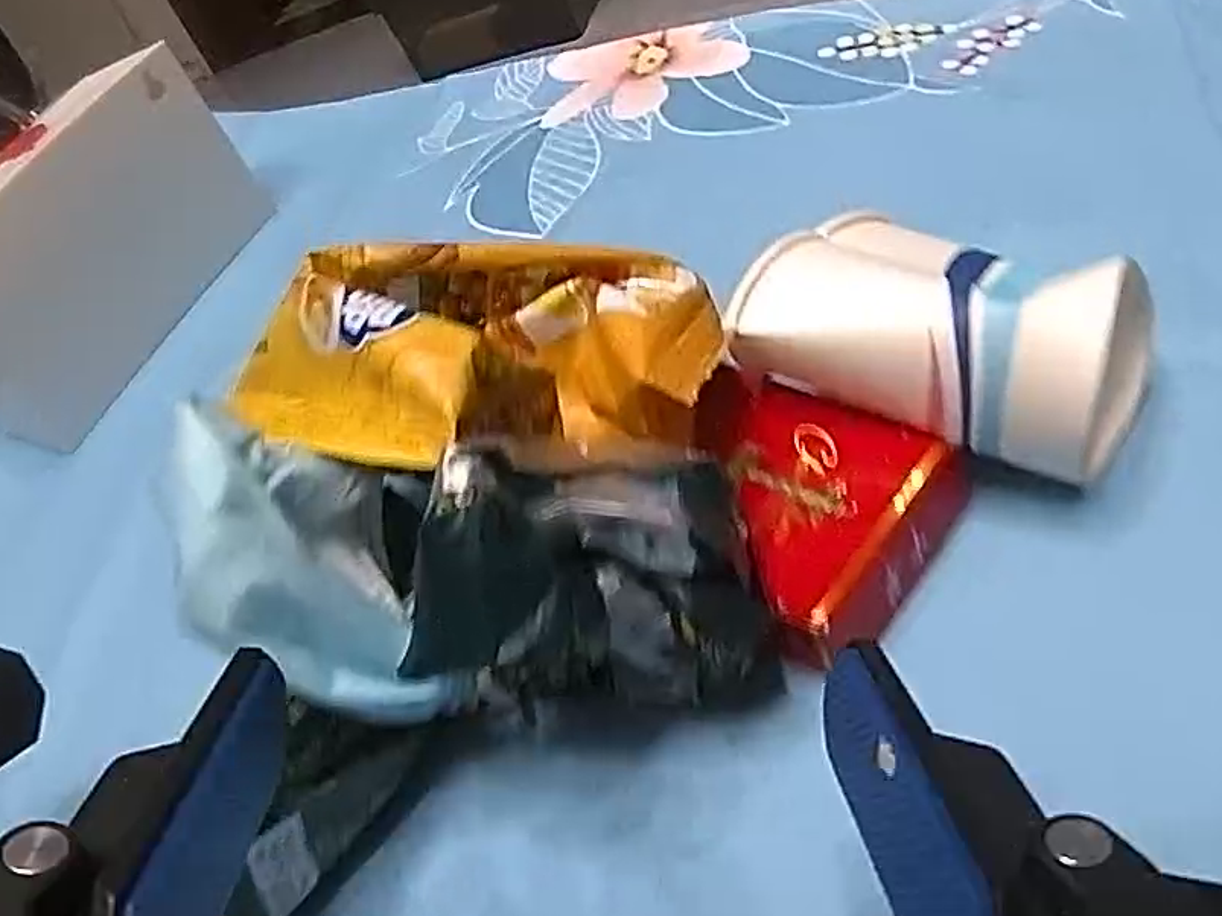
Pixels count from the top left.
Answer: to be horizontally centred in the photo, the red packet moves left.
The horizontal direction the white paper cup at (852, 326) must move in the image to reach the yellow snack bag at (388, 353) is left.
Toward the yellow snack bag at (388, 353), the red packet must move in the image in this vertical direction: up.
